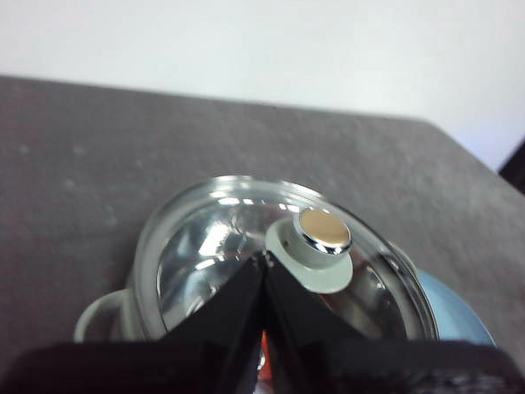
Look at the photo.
[request] fingertips to the lid at (238, 254), forward component along the gripper's axis only in mm? Answer in JSON.
[reply] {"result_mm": 203}
[request] Estimate how far the lid at (238, 254) sits to the left or right of the gripper tips. In mm, please. Answer in JSON. Count right as positive.
[reply] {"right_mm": -22}
